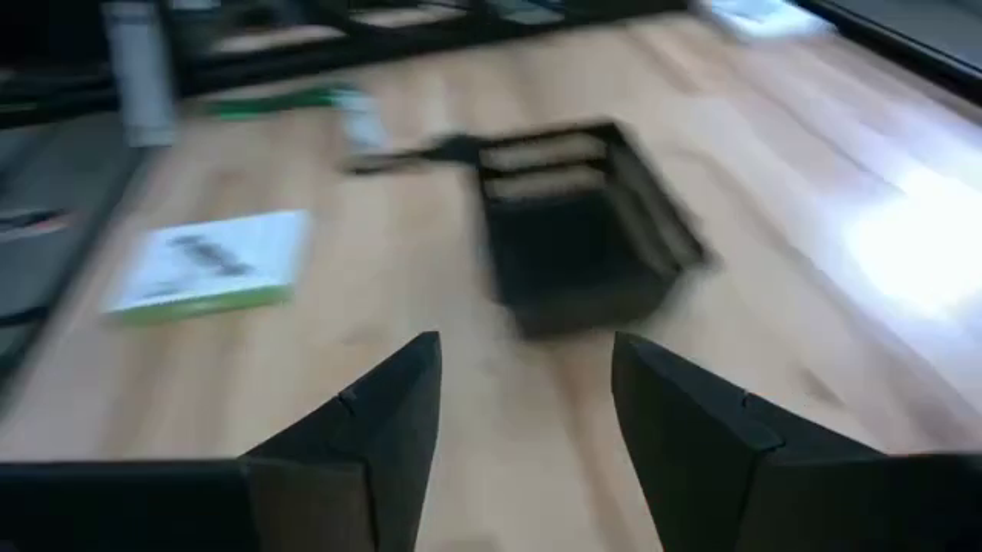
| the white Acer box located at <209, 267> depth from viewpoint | 33.7 cm. |
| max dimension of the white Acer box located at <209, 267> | 12.0 cm. |
